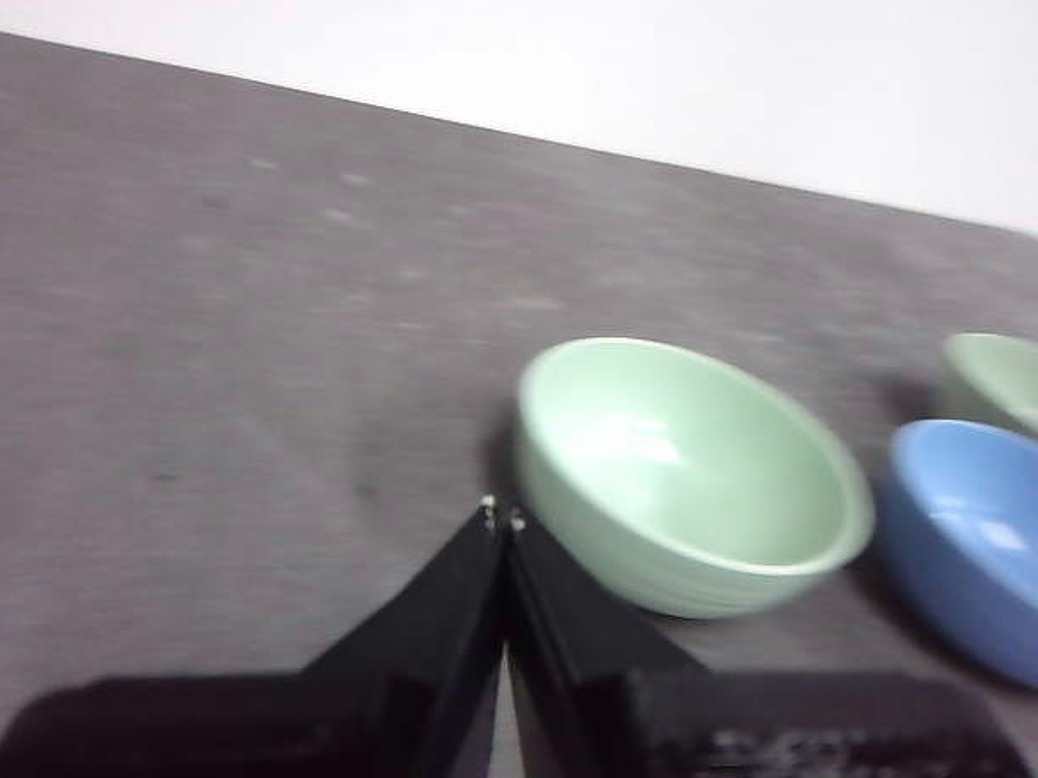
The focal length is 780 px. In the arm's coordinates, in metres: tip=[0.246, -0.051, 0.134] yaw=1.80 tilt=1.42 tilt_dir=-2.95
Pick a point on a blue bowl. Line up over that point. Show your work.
Blue bowl: at (960, 496)
Going straight down, the gripper lands: below the picture
Error right in the picture ≈ 0.266 m
Error up in the picture ≈ 0.211 m
Picture right, in the arm's axes = (cos(yaw), sin(yaw)) = (cos(1.80), sin(1.80)) = (-0.227, 0.974)
Picture up, in the arm's axes = (-sin(yaw), cos(yaw)) = (-0.974, -0.227)
Move = error right * picture right + error up * picture up = 0.266 * (-0.227, 0.974) + 0.211 * (-0.974, -0.227) = (-0.266, 0.211) m
Goal = tip + move = (0.246, -0.051) + (-0.266, 0.211) = (-0.020, 0.160) m
Length of the move = sqrt((-0.266)^2 + 0.211^2) = 0.340 m
Lined up already (within 0.02 m)? 0.340 >= 0.02, so no
